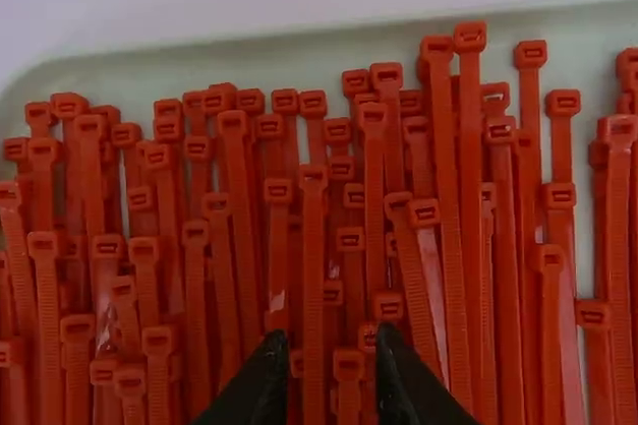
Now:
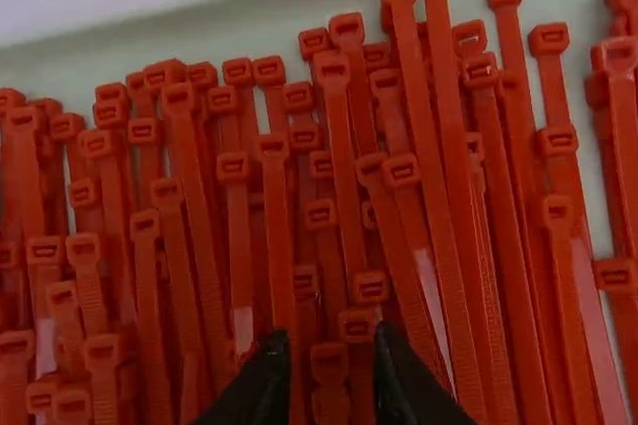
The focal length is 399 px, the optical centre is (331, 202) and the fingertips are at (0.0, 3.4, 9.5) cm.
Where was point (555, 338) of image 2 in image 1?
[535, 361]
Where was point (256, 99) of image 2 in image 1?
[298, 126]
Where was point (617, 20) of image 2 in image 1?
[623, 97]
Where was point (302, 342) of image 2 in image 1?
[326, 346]
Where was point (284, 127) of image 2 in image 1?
[322, 157]
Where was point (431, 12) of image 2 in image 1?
[465, 74]
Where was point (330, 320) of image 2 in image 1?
[350, 330]
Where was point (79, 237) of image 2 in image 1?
[140, 240]
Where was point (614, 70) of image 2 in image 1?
[614, 143]
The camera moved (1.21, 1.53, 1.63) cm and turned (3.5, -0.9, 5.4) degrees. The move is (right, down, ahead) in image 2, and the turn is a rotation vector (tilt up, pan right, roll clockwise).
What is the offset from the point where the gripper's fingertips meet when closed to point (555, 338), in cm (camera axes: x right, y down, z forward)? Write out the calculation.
In image 1: (535, 361)
Lens distortion: small
Corrected for the turn = (535, 361) rotated by (-3.5, 0.9, -5.4) degrees = (564, 370)
Shift in y = 370 - 338 = 32 px
Pixels from centre = 370 - 202 = 168 px
Depth = (focal length * move down - pixels from centre * move ahead) / shift = (399 * 1.53 - 168 * 1.63) / 32 = (610.47 - 273.84) / 32 = 336.63 / 32 = 10.5 cm
Right of the camera = (x - centre x) * depth / focal length = (555 - 331) * 10.5 / 399 = 5.9 cm
Down from the camera = (y - centre y) * depth / focal length = (338 - 202) * 10.5 / 399 = 3.6 cm
From the fingertips = (right, down, depth) - fingertips = (5.9, 3.6, 10.5) - (0.0, 3.4, 9.5) = (5.9, 0.2, 1.0) cm
If I closed now, would that point be between the fingertips? no
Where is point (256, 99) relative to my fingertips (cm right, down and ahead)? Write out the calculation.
In image 1: (298, 126)
Lens distortion: small
Corrected for the turn = (298, 126) rotated by (-3.5, 0.9, -5.4) degrees = (299, 154)
Shift in y = 154 - 99 = 55 px
Pixels from centre = 154 - 202 = -48 px
Depth = (focal length * move down - pixels from centre * move ahead) / shift = (399 * 1.53 - (-48) * 1.63) / 55 = (610.47 - (-78.24)) / 55 = 688.71 / 55 = 12.5 cm
Right of the camera = (x - centre x) * depth / focal length = (256 - 331) * 12.5 / 399 = -2.3 cm
Down from the camera = (y - centre y) * depth / focal length = (99 - 202) * 12.5 / 399 = -3.2 cm
From the fingertips = (right, down, depth) - fingertips = (-2.3, -3.2, 12.5) - (0.0, 3.4, 9.5) = (-2.3, -6.6, 3.0) cm
If I closed now, would that point be between the fingertips? no
